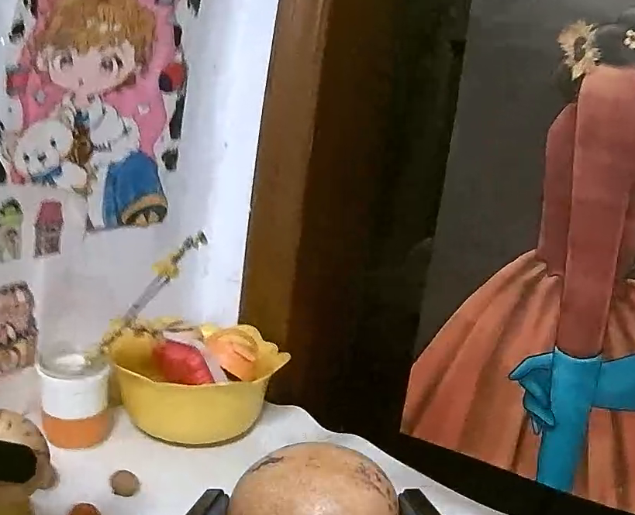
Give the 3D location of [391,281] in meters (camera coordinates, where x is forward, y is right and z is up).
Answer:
(0.917, 0.117, -0.037)

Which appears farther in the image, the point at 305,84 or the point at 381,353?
the point at 381,353

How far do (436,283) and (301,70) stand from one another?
38.0cm

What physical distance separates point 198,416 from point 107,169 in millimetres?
303

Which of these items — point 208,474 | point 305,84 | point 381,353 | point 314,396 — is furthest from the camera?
point 381,353

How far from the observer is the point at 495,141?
817 mm

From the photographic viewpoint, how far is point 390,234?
91.0 centimetres

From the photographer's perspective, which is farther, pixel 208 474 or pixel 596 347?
pixel 596 347

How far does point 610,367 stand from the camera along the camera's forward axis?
0.753 meters

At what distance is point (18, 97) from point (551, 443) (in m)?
0.844

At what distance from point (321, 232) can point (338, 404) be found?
316 millimetres

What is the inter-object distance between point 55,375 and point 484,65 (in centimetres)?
71.2

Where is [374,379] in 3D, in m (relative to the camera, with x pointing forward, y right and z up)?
(0.947, 0.096, -0.202)

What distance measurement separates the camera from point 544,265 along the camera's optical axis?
31.31 inches

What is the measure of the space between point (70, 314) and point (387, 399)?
537mm

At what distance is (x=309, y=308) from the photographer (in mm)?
803

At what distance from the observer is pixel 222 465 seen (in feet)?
1.999

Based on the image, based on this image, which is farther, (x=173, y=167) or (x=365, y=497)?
(x=173, y=167)

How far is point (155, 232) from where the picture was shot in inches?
28.73

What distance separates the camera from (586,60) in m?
0.738

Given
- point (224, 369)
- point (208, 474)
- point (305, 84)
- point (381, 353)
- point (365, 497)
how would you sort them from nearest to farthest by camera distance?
point (365, 497), point (208, 474), point (224, 369), point (305, 84), point (381, 353)

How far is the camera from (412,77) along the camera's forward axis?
870 millimetres

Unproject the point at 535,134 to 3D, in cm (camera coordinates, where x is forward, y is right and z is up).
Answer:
(78.7, 31.0, 18.7)
